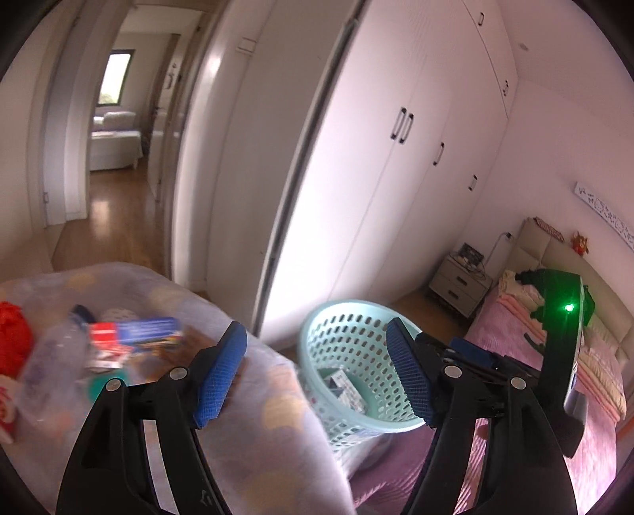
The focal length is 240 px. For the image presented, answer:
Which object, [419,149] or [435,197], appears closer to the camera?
[419,149]

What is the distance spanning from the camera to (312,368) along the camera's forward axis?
0.298m

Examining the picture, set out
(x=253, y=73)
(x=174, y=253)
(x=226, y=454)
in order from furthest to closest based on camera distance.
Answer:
(x=174, y=253) → (x=253, y=73) → (x=226, y=454)

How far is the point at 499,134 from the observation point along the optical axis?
1.429 m

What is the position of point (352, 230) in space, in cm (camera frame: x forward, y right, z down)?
(89.0, 13.1, -11.6)

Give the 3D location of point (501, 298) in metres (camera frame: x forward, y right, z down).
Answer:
(1.202, 1.162, 0.235)

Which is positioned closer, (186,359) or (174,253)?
(186,359)

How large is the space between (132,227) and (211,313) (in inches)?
76.51

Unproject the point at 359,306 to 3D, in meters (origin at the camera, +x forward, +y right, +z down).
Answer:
(0.459, 0.083, 0.087)

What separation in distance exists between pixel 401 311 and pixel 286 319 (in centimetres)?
112.1

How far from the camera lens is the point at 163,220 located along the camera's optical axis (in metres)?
1.830

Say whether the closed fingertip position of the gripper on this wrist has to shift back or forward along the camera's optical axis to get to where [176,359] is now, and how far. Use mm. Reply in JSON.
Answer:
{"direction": "forward", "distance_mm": 64}

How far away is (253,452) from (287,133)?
68.2cm

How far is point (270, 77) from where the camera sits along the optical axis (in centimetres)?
64.2

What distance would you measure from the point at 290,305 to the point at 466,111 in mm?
1319

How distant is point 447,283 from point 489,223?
2.279 ft

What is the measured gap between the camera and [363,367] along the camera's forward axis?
519mm

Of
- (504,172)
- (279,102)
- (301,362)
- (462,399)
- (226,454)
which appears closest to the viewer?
(462,399)

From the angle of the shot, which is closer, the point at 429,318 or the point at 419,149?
the point at 419,149

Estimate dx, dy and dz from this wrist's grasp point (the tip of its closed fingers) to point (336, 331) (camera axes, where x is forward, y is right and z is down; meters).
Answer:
(0.346, 0.039, 0.106)

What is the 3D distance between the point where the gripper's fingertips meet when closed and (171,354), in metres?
0.164

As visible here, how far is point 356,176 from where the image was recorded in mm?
728

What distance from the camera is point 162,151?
182.6cm

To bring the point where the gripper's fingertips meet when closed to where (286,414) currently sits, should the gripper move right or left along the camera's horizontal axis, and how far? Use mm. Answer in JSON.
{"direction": "left", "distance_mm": 32}

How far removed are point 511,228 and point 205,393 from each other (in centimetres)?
236.5

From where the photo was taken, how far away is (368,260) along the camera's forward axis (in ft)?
3.676

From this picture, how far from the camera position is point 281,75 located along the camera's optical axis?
59.9 centimetres
